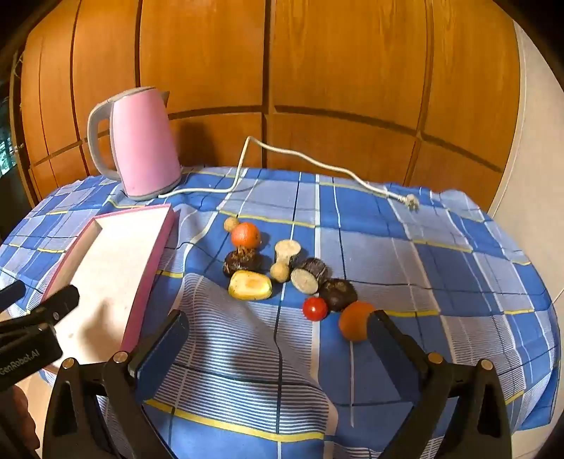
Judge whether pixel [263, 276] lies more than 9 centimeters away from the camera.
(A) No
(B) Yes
(B)
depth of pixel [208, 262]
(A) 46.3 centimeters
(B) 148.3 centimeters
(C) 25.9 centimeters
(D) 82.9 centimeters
(C)
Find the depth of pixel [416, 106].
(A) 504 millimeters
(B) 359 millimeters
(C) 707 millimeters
(B)
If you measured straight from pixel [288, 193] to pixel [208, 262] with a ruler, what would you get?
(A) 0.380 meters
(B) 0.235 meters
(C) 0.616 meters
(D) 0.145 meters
(B)
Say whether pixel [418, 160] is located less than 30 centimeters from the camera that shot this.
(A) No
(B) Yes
(A)
